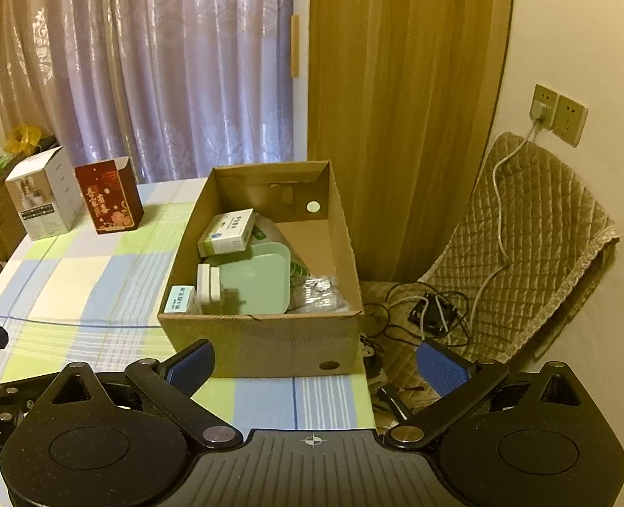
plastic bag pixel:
[320, 296]
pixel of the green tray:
[257, 283]
